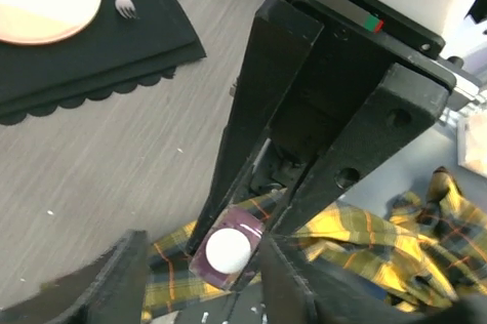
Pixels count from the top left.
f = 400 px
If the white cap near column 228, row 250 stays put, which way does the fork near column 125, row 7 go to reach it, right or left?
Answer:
Right
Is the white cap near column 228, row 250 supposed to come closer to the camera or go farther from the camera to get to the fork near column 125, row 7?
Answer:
Farther
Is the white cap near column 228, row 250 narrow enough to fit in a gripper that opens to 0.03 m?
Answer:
Yep
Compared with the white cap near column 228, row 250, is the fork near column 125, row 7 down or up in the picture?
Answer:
Up
